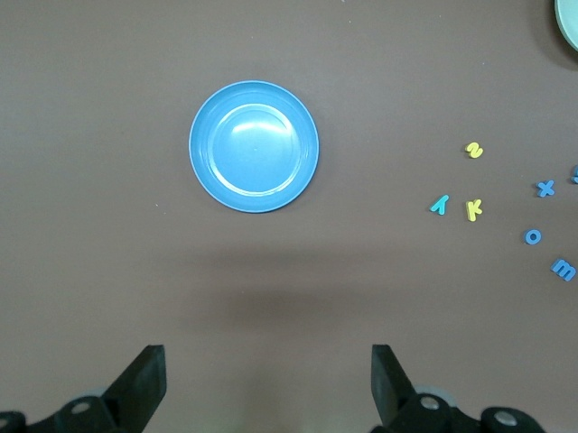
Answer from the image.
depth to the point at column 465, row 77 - 53.8 cm
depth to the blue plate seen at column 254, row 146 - 54.7 cm
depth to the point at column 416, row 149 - 55.4 cm
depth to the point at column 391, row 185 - 56.3 cm
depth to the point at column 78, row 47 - 53.1 cm
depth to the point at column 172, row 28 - 52.7 cm
